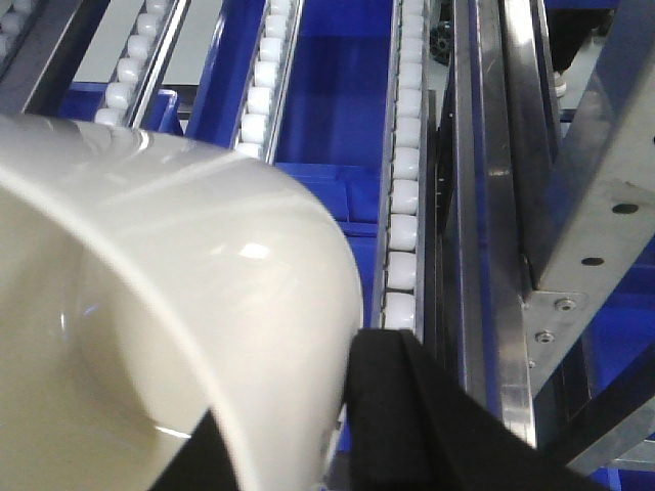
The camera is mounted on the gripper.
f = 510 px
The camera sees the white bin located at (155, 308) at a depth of 6.5 centimeters.
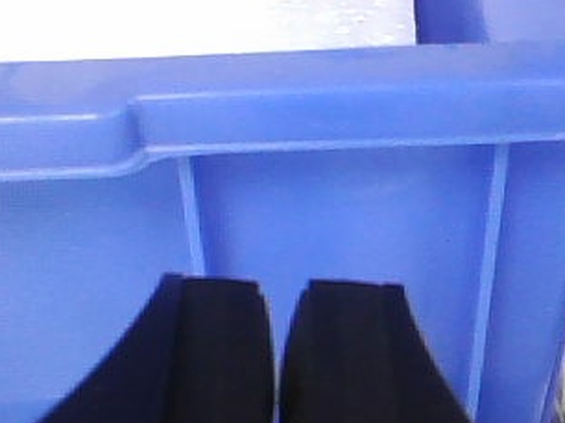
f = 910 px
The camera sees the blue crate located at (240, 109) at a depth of 17.0 centimeters.
